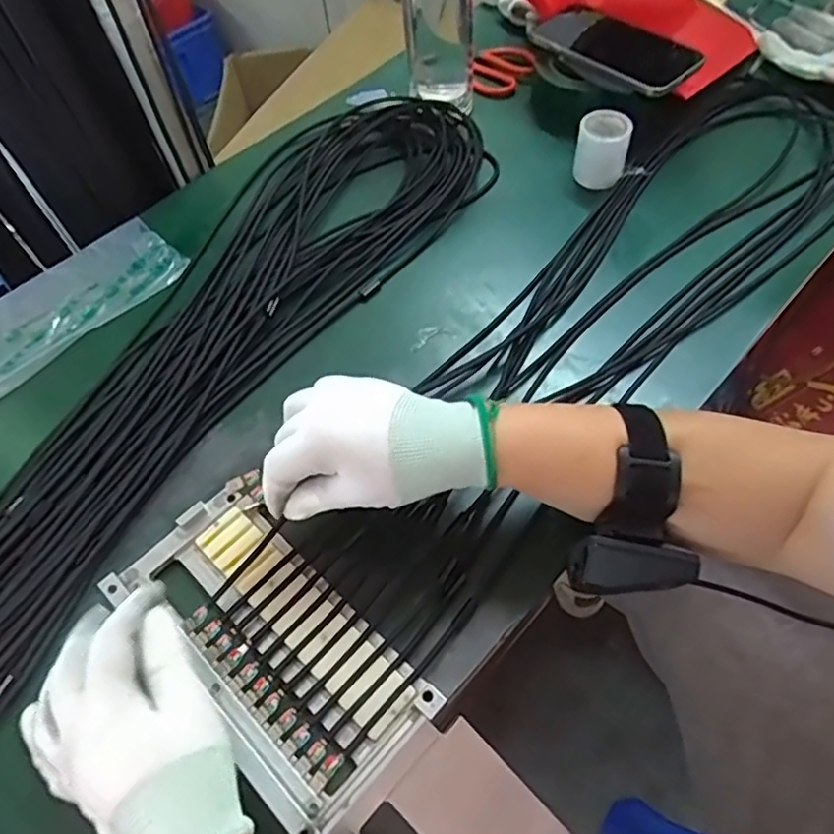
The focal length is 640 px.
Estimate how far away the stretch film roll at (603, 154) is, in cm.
58.2
